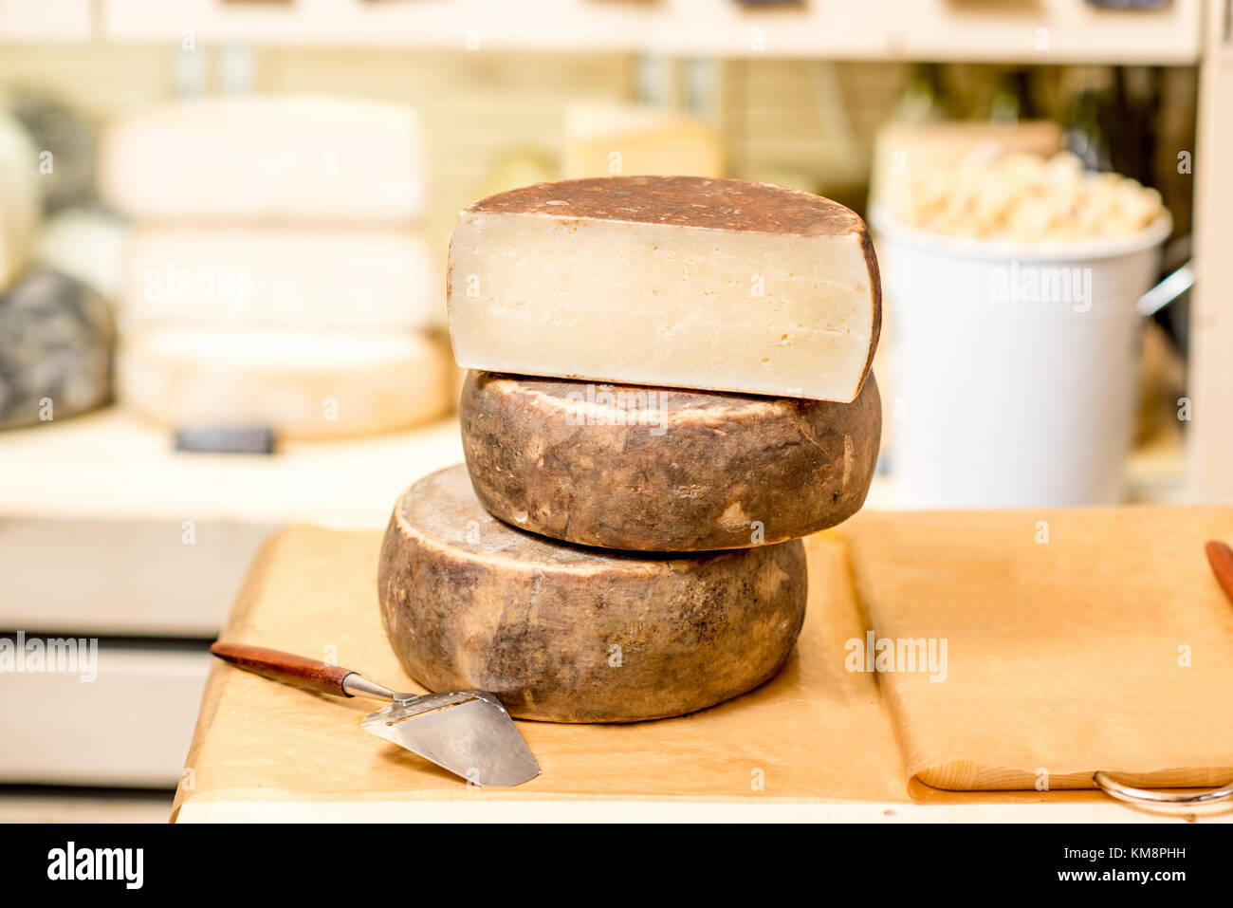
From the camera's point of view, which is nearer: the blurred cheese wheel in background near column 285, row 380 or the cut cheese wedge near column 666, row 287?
I'd say the cut cheese wedge.
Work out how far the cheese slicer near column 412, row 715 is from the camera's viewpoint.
Looks like 4.4 feet.
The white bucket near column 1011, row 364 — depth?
Roughly 6.2 feet.
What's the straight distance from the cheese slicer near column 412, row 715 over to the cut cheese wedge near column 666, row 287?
Somewhere around 1.0 feet.
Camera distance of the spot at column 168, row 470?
7.0 feet, roughly.
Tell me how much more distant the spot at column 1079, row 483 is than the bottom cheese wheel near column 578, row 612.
Roughly 1.9 feet.
